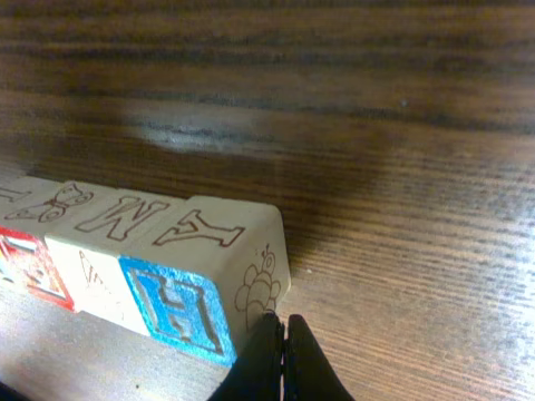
I'd like to know the width of the pale block at x=206, y=266. Looks like 3.6 cm.
Which is at a greater distance from the camera, the red-sided block at x=22, y=246 or the pale block at x=206, y=266? The farther one is the red-sided block.
